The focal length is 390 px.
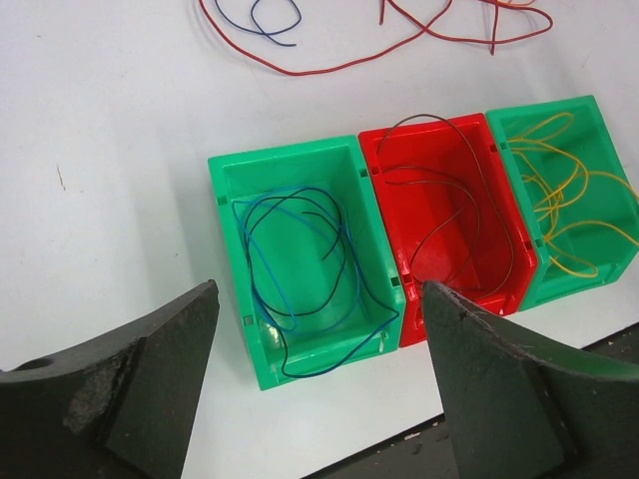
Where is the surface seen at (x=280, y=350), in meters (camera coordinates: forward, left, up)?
(0.311, 0.034, -0.086)

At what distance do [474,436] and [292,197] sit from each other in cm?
28.7

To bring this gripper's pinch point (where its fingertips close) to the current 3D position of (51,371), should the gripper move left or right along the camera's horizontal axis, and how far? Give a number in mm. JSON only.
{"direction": "left", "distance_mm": 46}

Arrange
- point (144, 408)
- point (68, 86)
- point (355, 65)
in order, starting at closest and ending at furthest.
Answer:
point (144, 408), point (68, 86), point (355, 65)

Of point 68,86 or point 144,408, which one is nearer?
point 144,408

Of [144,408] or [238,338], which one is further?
[238,338]

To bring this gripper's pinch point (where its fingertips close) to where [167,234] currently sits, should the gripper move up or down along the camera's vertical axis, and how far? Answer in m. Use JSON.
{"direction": "up", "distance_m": 0.026}

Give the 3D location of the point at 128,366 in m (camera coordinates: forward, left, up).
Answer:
(0.082, 0.041, -0.026)

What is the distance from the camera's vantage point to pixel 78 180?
0.348 meters

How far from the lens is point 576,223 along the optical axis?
1.335 feet

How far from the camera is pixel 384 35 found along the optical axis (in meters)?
0.436

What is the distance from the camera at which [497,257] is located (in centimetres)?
35.4

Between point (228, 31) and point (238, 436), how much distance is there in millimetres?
393

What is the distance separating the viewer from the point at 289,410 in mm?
341

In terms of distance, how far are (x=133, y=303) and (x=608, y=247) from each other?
449 mm

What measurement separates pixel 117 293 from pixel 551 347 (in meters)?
0.339

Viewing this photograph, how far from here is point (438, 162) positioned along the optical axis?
1.280 ft

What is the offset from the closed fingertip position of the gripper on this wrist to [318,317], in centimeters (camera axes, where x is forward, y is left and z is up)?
(20.6, 0.3, -5.1)

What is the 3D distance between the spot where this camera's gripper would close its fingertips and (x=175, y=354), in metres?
0.059

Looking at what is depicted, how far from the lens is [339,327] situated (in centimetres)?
35.5

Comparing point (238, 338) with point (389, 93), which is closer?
point (238, 338)

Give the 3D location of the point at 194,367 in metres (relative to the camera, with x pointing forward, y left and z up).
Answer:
(0.122, 0.040, -0.039)

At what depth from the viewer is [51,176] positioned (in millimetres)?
344

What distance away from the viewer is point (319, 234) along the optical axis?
1.216 feet

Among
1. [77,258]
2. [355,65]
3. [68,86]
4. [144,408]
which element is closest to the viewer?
[144,408]

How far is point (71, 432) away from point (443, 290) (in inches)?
4.16

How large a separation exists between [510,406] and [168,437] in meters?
0.084
